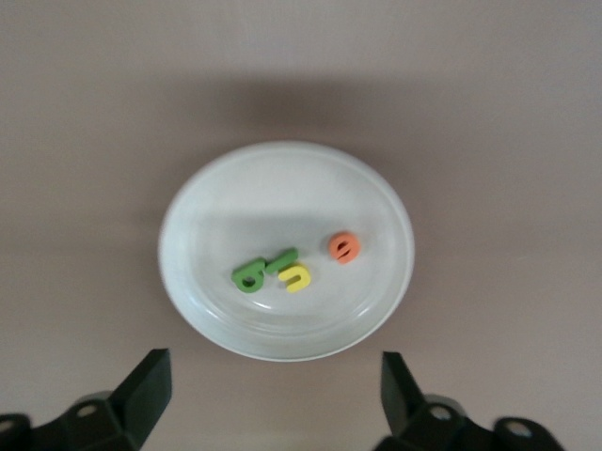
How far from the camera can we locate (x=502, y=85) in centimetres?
25.8

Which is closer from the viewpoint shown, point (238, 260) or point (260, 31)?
point (260, 31)

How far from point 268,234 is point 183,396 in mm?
217

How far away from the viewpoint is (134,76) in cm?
25.1

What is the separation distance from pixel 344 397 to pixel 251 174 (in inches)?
10.36

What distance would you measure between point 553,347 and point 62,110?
0.484m

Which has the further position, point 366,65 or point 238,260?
point 238,260

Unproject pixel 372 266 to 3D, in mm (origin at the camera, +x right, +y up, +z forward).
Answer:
(58, -33, 309)

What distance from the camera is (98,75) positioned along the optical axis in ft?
0.821

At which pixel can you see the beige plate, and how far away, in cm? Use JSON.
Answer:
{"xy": [282, 188], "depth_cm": 28.2}

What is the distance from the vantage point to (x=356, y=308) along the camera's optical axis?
0.322 metres

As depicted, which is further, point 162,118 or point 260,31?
point 162,118

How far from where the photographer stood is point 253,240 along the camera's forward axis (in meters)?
0.301

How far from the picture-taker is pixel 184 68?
250 mm

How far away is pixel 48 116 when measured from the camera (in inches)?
10.28

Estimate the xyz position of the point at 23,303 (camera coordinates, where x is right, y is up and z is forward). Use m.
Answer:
(-0.255, -0.070, 0.329)

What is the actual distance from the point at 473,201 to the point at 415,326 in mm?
132

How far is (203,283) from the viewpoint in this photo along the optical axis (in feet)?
1.019
